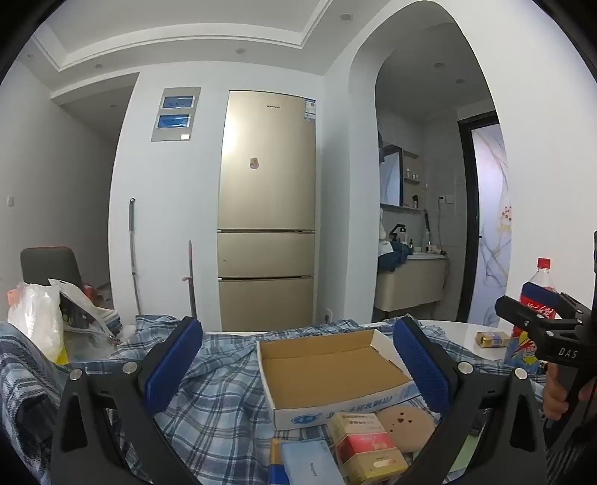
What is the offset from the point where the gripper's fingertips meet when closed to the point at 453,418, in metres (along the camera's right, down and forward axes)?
(0.043, 0.012, -0.091)

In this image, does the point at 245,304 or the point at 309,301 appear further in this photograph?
the point at 309,301

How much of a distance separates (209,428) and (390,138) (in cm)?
243.5

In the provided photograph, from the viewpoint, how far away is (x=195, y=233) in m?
1.511

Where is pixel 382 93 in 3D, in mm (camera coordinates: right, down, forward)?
(800, -1503, 1697)

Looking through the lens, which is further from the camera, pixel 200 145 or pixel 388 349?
pixel 200 145

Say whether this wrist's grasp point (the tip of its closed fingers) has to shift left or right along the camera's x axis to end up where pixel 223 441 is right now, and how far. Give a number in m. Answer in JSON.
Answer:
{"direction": "left", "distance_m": 0.085}

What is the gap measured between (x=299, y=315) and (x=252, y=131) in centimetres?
104.4

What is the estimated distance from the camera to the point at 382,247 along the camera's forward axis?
1.520m

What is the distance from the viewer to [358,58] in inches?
46.20

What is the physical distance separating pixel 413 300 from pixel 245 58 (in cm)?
247.3

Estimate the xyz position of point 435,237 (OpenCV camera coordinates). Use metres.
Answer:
(1.379, -0.141, 2.022)

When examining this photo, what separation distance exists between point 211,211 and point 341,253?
952 mm

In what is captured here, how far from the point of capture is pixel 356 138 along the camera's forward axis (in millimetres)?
1366

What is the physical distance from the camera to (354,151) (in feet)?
4.496

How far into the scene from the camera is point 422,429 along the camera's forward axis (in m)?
0.177

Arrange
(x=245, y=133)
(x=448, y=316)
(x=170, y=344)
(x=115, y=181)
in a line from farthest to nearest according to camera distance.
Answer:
1. (x=448, y=316)
2. (x=115, y=181)
3. (x=245, y=133)
4. (x=170, y=344)

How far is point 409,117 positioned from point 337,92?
1.112 meters

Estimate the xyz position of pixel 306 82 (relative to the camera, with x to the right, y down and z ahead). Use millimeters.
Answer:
(75, -1524, 1652)

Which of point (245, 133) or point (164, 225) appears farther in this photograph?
point (164, 225)

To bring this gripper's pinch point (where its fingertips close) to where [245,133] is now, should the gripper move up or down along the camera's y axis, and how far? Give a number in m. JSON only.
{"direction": "up", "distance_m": 0.666}

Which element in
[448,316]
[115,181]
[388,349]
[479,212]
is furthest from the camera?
[448,316]

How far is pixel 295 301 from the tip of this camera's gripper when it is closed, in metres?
1.146

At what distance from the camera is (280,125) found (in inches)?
44.57

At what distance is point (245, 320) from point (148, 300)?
881mm

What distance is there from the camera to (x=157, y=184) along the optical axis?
1389mm

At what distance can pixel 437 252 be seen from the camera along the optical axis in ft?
5.920
